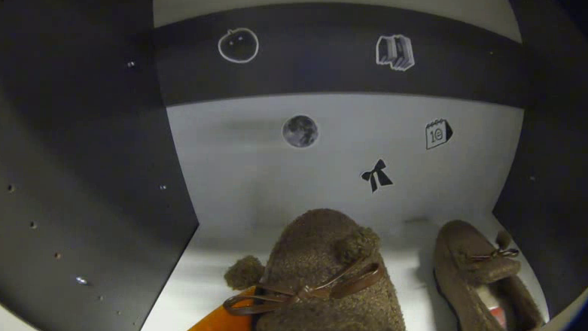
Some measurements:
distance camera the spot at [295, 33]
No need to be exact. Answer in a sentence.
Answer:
Looking through the camera, the spot at [295, 33] is about 21 cm away.
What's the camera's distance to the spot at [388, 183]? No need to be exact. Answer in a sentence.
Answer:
Seen from the camera, the spot at [388, 183] lies at a depth of 29 cm.
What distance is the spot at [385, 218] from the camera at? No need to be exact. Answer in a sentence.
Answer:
The scene depth at the spot at [385, 218] is 32 cm.
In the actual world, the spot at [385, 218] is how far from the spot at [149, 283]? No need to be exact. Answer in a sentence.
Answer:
The straight-line distance between the spot at [385, 218] and the spot at [149, 283] is 32 cm.
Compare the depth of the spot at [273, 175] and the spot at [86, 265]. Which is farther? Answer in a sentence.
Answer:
Of the spot at [273, 175] and the spot at [86, 265], the one sitting further away is the spot at [273, 175].
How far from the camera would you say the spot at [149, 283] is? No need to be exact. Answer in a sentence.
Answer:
From where the picture was taken, the spot at [149, 283] is about 19 cm away.
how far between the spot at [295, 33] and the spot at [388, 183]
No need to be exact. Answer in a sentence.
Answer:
The spot at [388, 183] lies at a distance from the spot at [295, 33] of about 23 cm.
